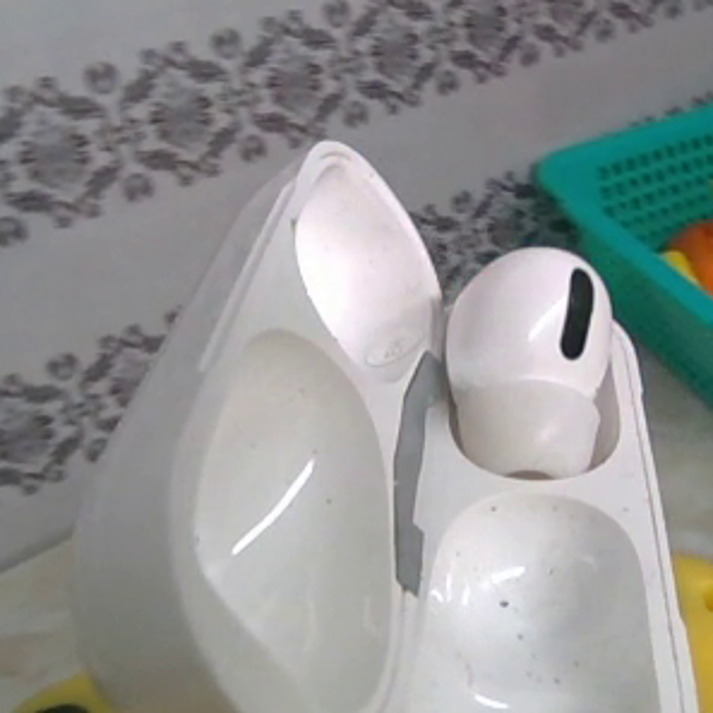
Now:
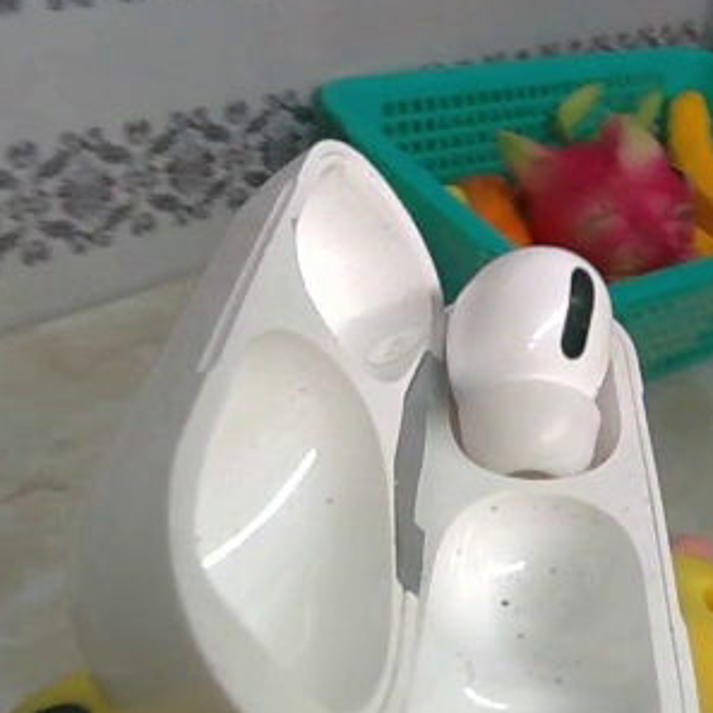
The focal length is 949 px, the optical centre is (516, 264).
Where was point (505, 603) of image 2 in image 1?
moved
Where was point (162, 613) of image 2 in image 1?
on the gripper
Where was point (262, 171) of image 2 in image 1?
[493, 250]
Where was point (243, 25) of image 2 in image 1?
[458, 123]
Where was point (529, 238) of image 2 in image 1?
out of view
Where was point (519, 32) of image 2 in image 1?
out of view
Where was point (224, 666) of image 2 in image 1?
on the gripper
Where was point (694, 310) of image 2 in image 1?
out of view
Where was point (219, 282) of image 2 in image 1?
on the gripper
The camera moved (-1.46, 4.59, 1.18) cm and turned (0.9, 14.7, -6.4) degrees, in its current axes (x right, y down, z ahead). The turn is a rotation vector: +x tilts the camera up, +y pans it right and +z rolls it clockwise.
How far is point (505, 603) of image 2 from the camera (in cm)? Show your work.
Match in image 1: it moved, so can't triangulate
Depth by eye ≈ 7.0 cm
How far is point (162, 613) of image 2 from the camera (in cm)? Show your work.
Match in image 1: it moves with the camera, so can't triangulate
Depth by eye ≈ 5.1 cm
